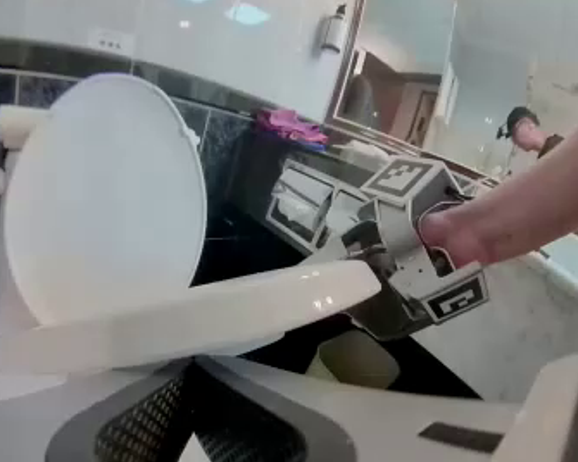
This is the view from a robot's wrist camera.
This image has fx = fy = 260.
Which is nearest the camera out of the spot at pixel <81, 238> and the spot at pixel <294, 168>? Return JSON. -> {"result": "spot at pixel <81, 238>"}
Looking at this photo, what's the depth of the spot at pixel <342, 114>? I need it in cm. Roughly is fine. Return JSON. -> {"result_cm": 97}
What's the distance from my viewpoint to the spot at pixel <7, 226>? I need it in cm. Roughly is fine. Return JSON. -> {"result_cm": 22}
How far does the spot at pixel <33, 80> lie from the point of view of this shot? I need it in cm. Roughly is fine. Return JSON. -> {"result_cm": 30}
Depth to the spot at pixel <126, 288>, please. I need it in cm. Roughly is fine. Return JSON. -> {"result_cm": 40}
